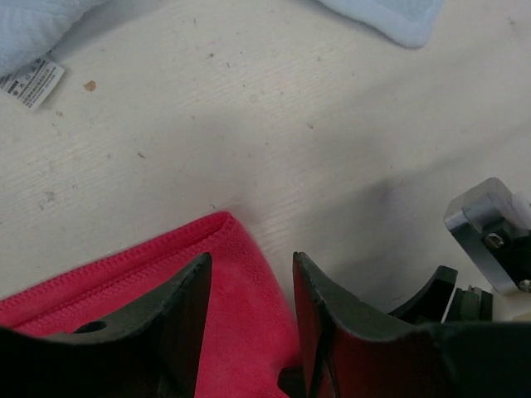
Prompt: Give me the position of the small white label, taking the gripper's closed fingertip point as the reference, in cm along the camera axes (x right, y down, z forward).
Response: [-12.6, -8.9, 2.9]

